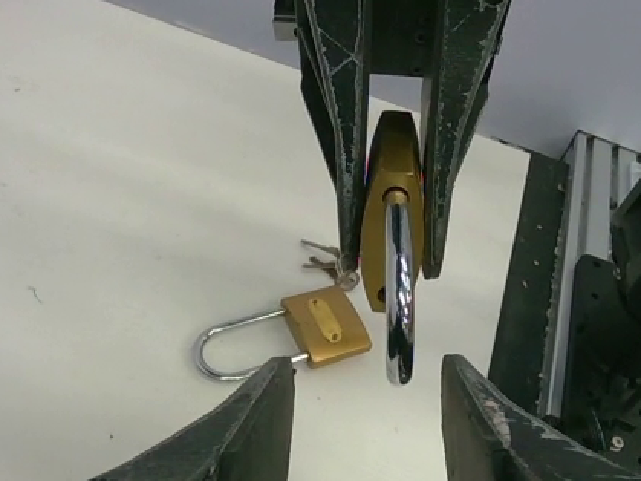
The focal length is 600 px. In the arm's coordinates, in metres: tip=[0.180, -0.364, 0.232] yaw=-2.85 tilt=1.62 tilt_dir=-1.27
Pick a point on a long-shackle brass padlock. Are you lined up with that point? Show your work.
Long-shackle brass padlock: at (390, 253)
Going straight down, the gripper lands at: (365, 367)
Error right in the image ≈ 0.002 m
Error up in the image ≈ 0.018 m
Image right, in the arm's axes = (cos(yaw), sin(yaw)) = (cos(-2.85), sin(-2.85)) = (-0.958, -0.287)
Image up, in the arm's axes = (-sin(yaw), cos(yaw)) = (0.287, -0.958)
Move = error right × image right + error up × image up = 0.002 × (-0.958, -0.287) + 0.018 × (0.287, -0.958) = (0.003, -0.018) m
New position = tip + move = (0.180, -0.364) + (0.003, -0.018) = (0.183, -0.382) m
Distance to move = √(0.003² + (-0.018)²) = 0.018 m
Lined up (within 0.02 m)? 0.018 < 0.02, so yes
